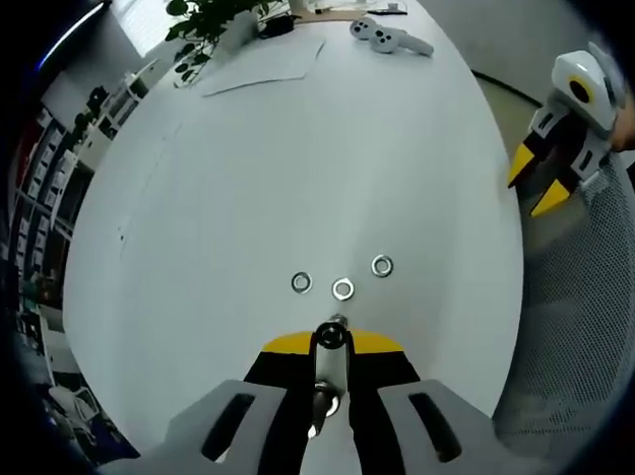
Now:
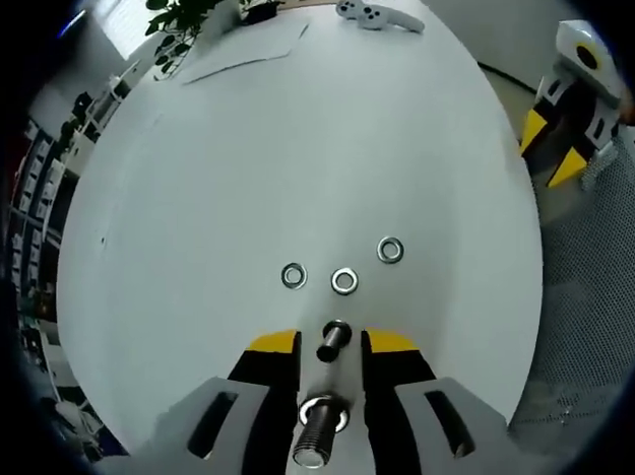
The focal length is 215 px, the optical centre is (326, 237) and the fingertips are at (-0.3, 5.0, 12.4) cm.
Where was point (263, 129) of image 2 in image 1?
[279, 151]
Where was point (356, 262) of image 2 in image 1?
[353, 273]
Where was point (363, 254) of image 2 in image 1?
[359, 267]
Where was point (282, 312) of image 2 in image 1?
[292, 314]
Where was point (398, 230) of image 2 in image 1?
[393, 249]
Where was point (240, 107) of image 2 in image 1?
[258, 127]
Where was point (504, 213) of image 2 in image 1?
[491, 237]
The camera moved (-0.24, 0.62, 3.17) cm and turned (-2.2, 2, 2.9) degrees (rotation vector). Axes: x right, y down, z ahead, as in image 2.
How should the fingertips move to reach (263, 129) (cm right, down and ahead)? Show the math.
Same point in image 1: (279, 151)
Lens distortion: too large to triangulate
Estimated depth ≈ 20.2 cm
Right of the camera ≈ -6.8 cm
Down from the camera ≈ -11.5 cm
Offset = (right, down, depth) − fingertips = (-6.8, -11.5, 20.2) − (-0.3, 5.0, 12.4) = (-6.5, -16.5, 7.8) cm
Would the fingertips close on that exact spot? no
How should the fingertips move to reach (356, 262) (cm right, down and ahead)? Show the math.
Same point in image 1: (353, 273)
Lens distortion: small
Without the rotation = (353, 273) rotated by (2.2, -2, -2.9) degrees = (347, 263)
Parallax in x = 347 − 356 = -9 px, too small to triangulate
Estimated depth ≈ 15.4 cm
Right of the camera = (x − centre x) × depth ÷ focal length = (356 − 326) × 15.4 ÷ 215 = 2.1 cm
Down from the camera = (y − centre y) × depth ÷ focal length = (262 − 237) × 15.4 ÷ 215 = 1.8 cm
Offset = (right, down, depth) − fingertips = (2.1, 1.8, 15.4) − (-0.3, 5.0, 12.4) = (2.4, -3.2, 3.0) cm
Would the fingertips close on that exact spot? no
